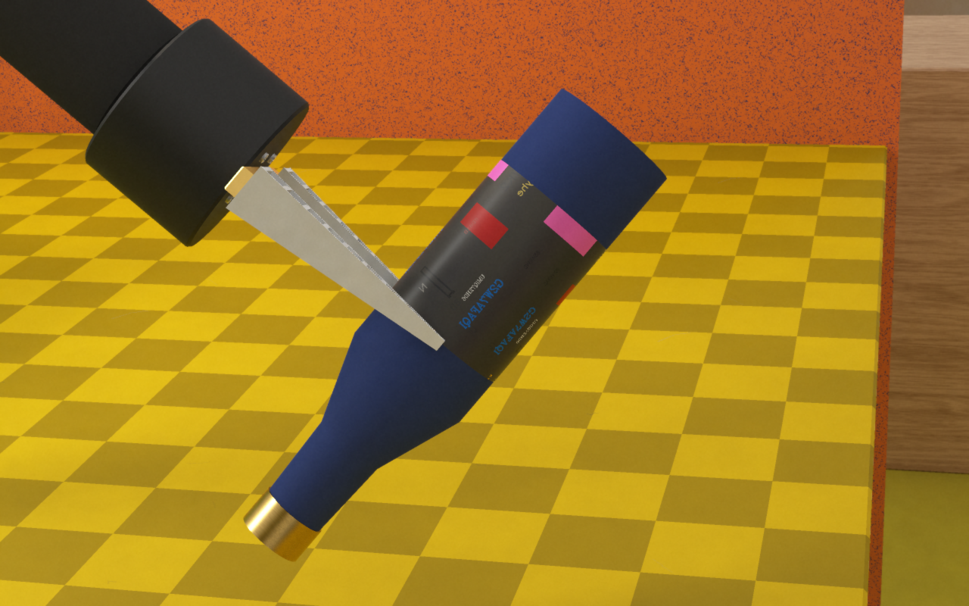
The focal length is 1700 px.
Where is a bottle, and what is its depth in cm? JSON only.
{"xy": [469, 306], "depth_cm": 70.9}
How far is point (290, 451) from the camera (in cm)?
96.2
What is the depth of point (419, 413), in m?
0.717
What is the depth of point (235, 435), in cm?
98.7
